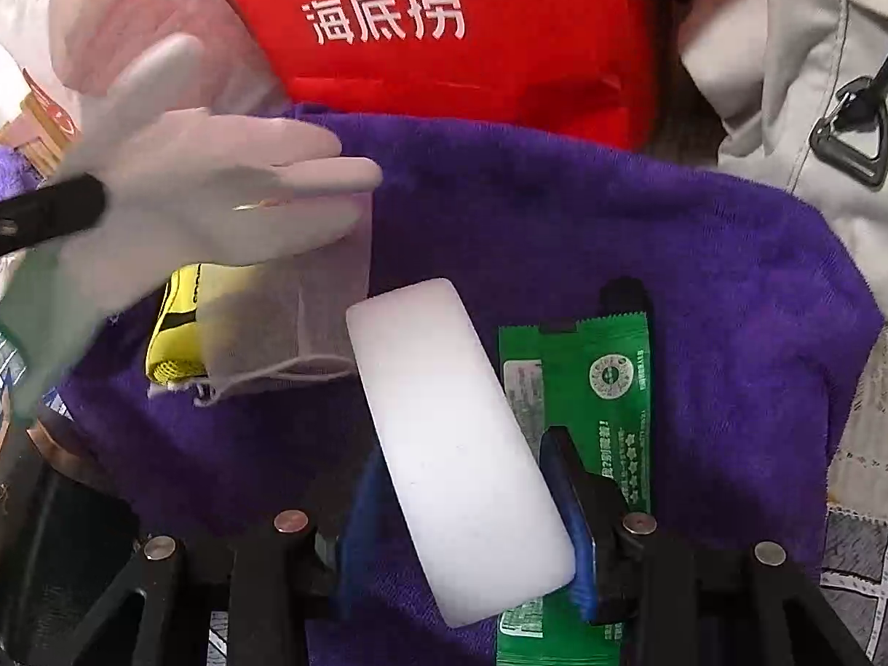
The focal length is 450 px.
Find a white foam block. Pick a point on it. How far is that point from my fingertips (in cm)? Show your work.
Where the fingertips would meet: pixel (469, 446), depth ~ 12.9 cm
White foam block: pixel (490, 538), depth ~ 7.8 cm
Forward = object depth - fingertip depth = 7.8 - 12.9 = -5.1 cm
Right of the fingertips ~ 0.4 cm
Down from the fingertips ~ 0.4 cm
Distance = sqrt(forward**2 + right**2 + down**2) = sqrt((-5.1)**2 + 0.4**2 + 0.4**2) = 5.1 cm
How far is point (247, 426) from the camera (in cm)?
16.8
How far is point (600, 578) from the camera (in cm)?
6.5
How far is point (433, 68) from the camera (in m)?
0.181
